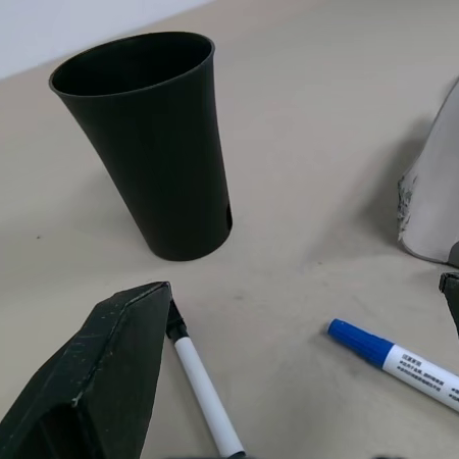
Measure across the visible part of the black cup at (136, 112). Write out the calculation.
Real size: about 11.0 cm
Edge pixels: (129, 38), (150, 248)
Size in pixels = sqrt((150 - 129)^2 + (248 - 38)^2) = 211 px
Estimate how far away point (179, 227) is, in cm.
21.0
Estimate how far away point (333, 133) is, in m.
0.306
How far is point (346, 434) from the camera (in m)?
0.153
